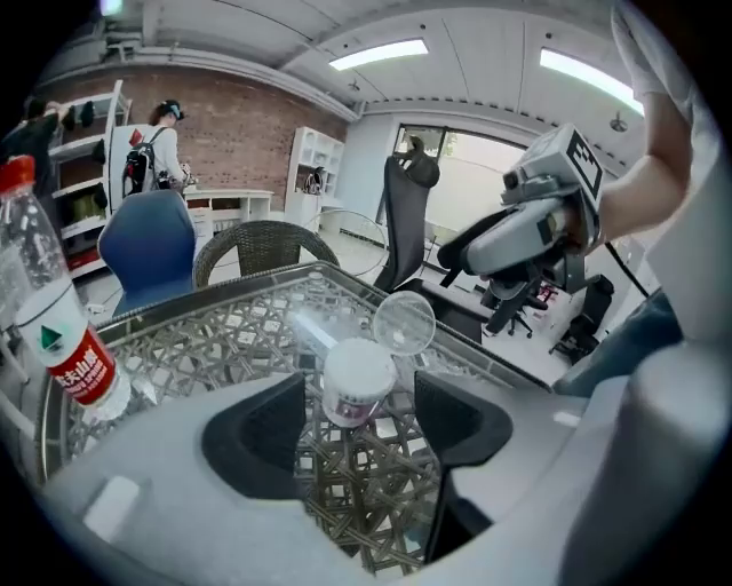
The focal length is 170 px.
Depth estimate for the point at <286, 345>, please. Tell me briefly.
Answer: Roughly 0.23m.
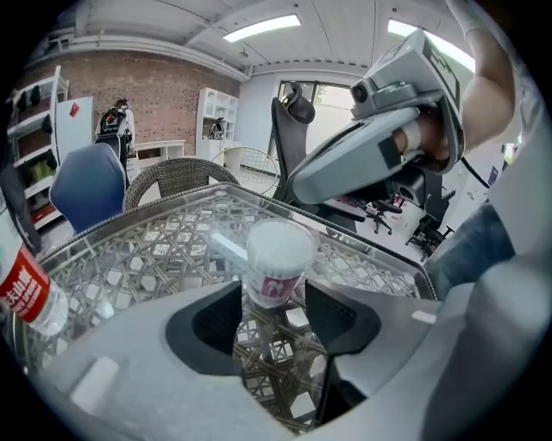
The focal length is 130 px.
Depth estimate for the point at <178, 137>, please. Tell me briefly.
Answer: Roughly 2.17m.
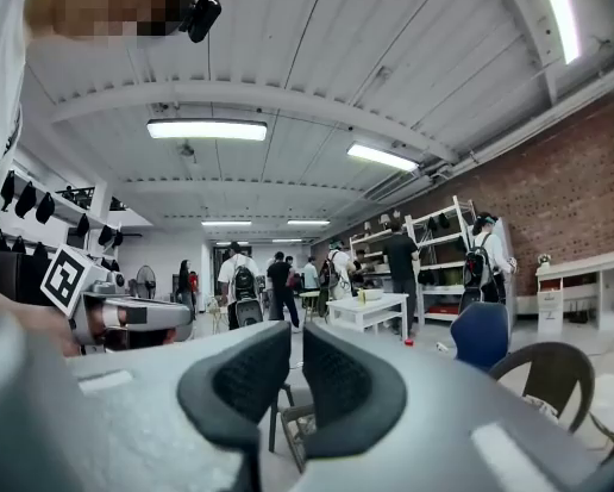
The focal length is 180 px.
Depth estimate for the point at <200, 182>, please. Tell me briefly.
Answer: Roughly 2.77m.
